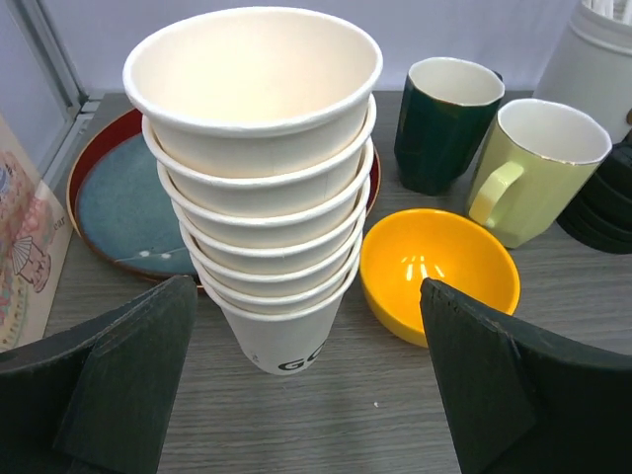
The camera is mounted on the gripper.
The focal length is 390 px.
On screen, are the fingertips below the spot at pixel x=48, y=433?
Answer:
no
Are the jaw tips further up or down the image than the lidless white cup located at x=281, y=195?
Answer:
down
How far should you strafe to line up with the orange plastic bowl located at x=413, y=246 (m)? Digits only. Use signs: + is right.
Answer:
+0.082
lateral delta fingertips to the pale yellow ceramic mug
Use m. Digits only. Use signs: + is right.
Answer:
+0.167
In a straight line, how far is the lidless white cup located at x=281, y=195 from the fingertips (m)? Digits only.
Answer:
0.040
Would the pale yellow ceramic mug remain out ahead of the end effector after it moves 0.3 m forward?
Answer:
no
